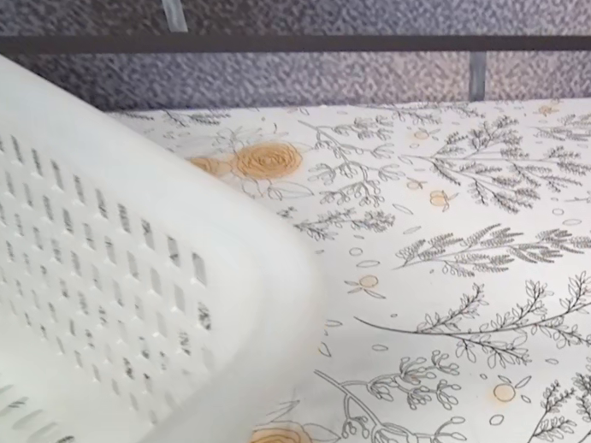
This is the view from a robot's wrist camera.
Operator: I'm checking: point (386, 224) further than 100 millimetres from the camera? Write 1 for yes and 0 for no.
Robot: 1
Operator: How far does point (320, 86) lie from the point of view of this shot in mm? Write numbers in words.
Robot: four hundred sixty-six millimetres
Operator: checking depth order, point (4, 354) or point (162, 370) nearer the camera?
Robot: point (162, 370)
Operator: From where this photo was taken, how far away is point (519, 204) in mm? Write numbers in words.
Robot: three hundred twenty millimetres
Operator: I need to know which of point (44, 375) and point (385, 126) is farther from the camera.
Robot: point (385, 126)
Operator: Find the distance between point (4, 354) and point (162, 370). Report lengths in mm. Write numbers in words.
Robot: ninety-six millimetres
